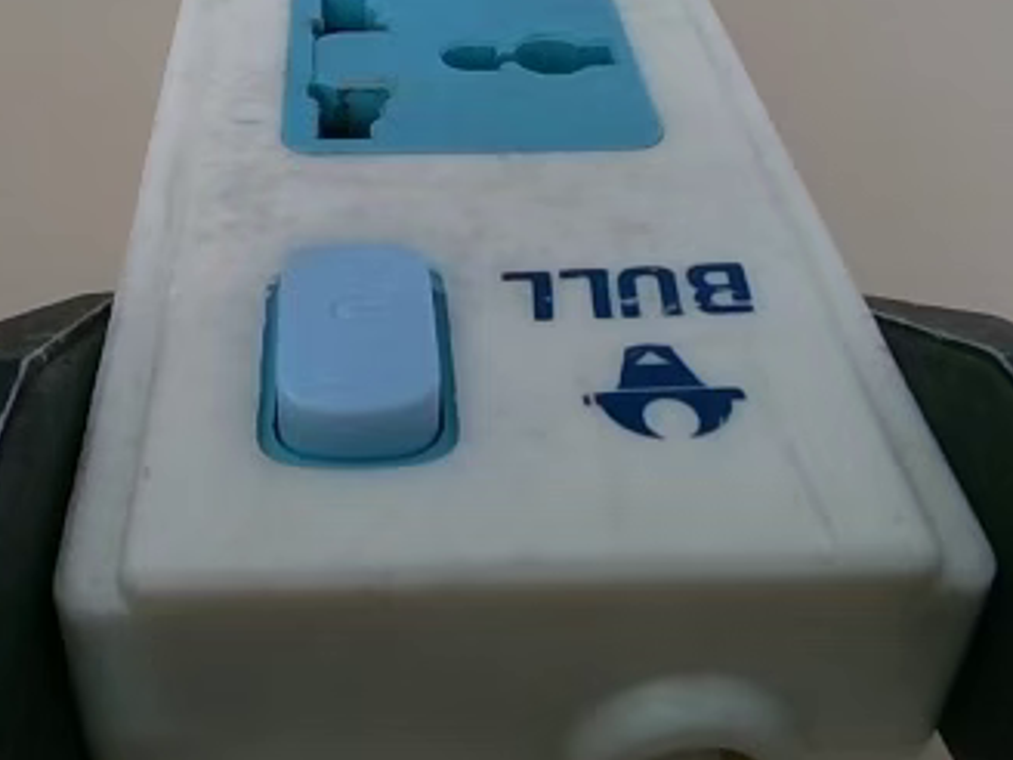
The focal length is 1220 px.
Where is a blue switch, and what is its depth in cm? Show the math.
Pixel: (353, 375)
Edge pixels: (270, 353), (446, 353)
Apparent span = 446 - 270 = 176 px
True span: about 1.1 cm
Depth = focal length * true span / apparent span = 1220 * 1.1 / 176 = 7.6 cm
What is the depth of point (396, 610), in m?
0.067
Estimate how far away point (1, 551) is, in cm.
6.4
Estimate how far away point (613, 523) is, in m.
0.069
